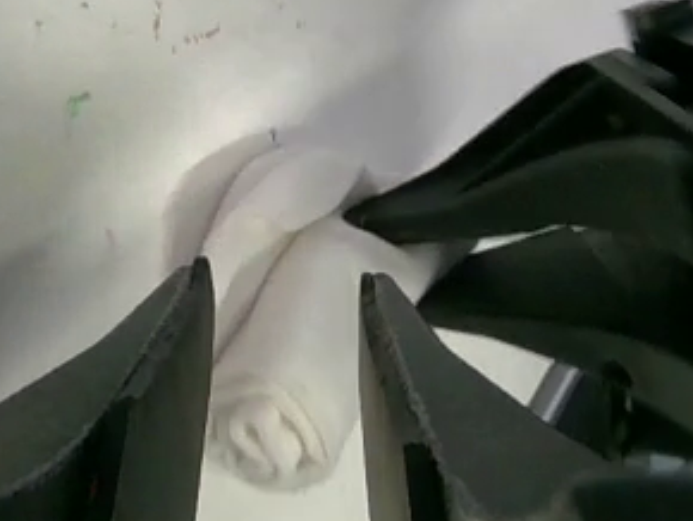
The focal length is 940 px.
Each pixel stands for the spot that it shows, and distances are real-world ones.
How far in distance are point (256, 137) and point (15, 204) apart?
0.259ft

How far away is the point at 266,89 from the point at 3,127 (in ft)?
0.281

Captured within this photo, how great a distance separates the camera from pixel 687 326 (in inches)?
7.54

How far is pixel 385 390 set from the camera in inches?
3.79

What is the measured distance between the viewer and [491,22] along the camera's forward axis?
368 millimetres

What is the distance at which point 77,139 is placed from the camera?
0.639ft

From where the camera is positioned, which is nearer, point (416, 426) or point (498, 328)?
point (416, 426)

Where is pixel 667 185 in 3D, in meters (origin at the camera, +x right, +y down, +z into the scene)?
(0.056, -0.013, 0.164)

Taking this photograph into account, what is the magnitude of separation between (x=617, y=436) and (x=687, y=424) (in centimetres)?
30.7

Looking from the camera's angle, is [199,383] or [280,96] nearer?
[199,383]

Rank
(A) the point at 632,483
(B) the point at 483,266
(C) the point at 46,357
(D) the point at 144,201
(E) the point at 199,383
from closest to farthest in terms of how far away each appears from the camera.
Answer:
(A) the point at 632,483 < (E) the point at 199,383 < (C) the point at 46,357 < (D) the point at 144,201 < (B) the point at 483,266

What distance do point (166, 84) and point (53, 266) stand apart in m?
0.052

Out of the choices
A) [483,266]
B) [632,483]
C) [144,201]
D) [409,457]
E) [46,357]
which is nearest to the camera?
[632,483]

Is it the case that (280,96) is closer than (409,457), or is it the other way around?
(409,457)

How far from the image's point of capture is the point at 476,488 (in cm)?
6.9

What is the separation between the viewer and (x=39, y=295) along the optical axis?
190 millimetres

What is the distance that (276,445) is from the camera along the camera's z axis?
0.208 metres

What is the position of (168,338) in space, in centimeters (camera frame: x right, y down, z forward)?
(-2.1, 0.9, 11.1)

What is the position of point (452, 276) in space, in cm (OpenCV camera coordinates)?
(2.8, 0.4, 24.8)

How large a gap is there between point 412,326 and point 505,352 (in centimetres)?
29.0

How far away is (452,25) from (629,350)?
0.176 meters

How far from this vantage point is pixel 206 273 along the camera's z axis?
0.143 m

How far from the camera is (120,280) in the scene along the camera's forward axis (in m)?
0.208
